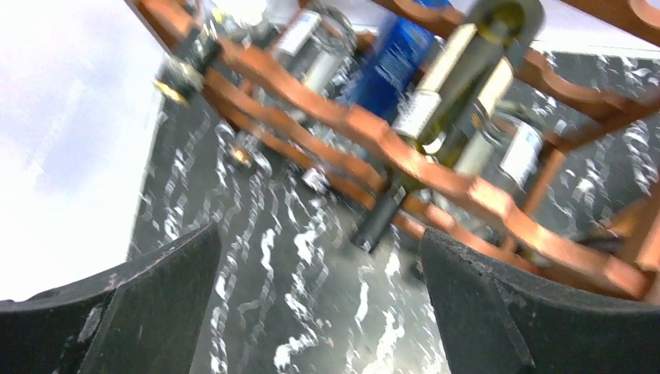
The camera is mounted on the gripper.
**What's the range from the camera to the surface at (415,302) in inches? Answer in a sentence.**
It's 17.9 inches away.

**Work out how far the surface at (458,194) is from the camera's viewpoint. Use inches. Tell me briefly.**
Somewhere near 9.0 inches.

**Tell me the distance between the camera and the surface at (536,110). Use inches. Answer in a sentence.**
It's 19.7 inches away.

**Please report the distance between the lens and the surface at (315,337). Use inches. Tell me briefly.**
17.8 inches or so.

